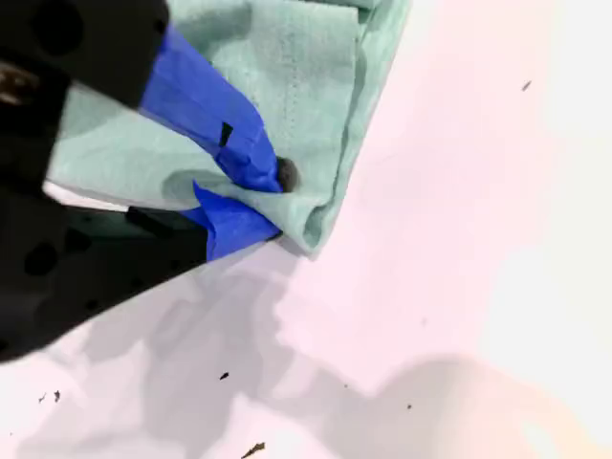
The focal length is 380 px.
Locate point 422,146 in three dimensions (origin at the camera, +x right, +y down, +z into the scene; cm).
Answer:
(2.6, -2.0, 8.7)

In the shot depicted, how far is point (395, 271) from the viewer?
0.275ft

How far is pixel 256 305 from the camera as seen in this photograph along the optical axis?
0.092 meters

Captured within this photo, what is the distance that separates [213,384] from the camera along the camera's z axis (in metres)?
0.092

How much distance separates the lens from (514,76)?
83 mm

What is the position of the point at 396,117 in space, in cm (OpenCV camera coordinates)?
(2.1, -2.8, 9.1)

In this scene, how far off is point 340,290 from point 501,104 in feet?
0.180

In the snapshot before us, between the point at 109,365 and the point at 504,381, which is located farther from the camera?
the point at 109,365

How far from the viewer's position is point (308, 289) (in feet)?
0.292

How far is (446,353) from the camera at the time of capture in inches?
3.05

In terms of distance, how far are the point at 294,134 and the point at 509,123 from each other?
4.8 centimetres

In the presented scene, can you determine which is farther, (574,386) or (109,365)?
(109,365)

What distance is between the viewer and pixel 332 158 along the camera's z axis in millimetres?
87

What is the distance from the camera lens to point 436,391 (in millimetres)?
77

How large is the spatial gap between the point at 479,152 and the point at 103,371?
111 millimetres

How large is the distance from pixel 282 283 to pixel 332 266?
1.3 centimetres

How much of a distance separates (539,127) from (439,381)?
0.058m

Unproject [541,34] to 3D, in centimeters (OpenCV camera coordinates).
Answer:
(5.2, -4.5, 8.3)

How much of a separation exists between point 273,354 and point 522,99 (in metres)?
0.080

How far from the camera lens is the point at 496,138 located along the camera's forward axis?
82mm
